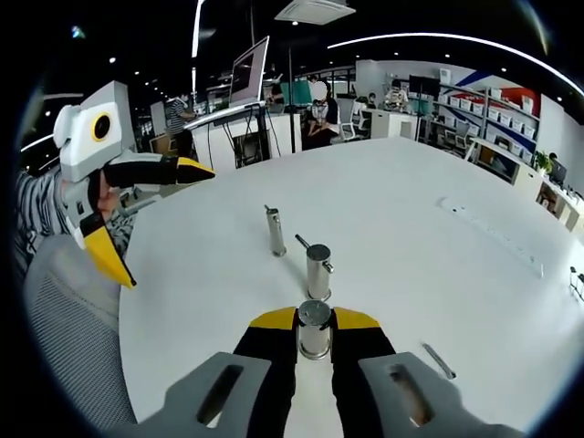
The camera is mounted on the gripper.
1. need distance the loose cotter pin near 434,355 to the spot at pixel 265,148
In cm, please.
They're about 87 centimetres apart.
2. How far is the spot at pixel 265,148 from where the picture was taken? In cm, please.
Somewhere near 80 centimetres.
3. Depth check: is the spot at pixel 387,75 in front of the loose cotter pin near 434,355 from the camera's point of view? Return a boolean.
false
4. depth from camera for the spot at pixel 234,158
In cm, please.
Close to 190 centimetres.
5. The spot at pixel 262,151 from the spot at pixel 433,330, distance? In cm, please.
Roughly 85 centimetres.
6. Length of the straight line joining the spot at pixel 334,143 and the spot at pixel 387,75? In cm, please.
Estimated: 384 centimetres.
